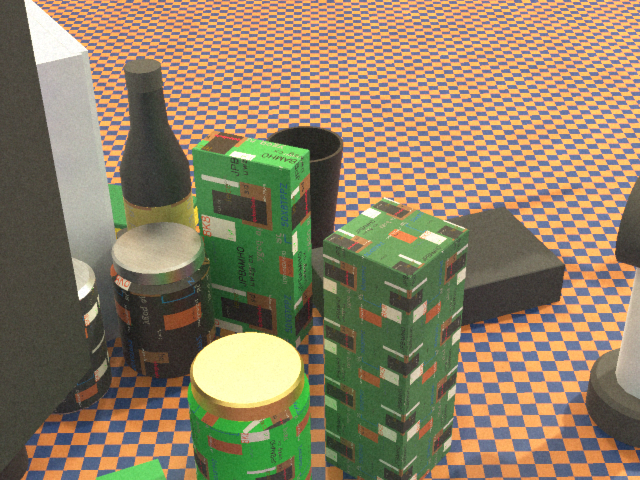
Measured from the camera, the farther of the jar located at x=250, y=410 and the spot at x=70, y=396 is the spot at x=70, y=396.
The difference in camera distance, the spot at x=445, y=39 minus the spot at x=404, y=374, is 80.7cm.
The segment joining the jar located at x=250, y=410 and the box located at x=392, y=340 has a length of 10.2cm.
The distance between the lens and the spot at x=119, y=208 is 99.9cm.
